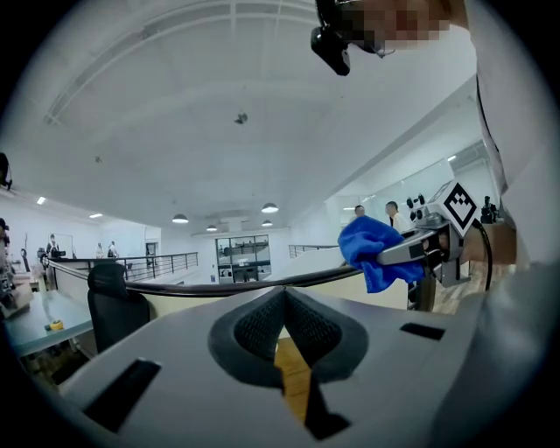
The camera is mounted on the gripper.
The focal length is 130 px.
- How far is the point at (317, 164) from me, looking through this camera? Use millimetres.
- approximately 3126 millimetres
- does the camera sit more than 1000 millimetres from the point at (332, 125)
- yes
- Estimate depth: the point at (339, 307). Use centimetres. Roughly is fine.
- approximately 7 centimetres
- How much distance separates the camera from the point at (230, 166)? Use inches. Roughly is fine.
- approximately 137 inches
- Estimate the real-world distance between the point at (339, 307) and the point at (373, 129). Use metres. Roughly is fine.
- approximately 2.24 metres
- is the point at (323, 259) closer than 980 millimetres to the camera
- no
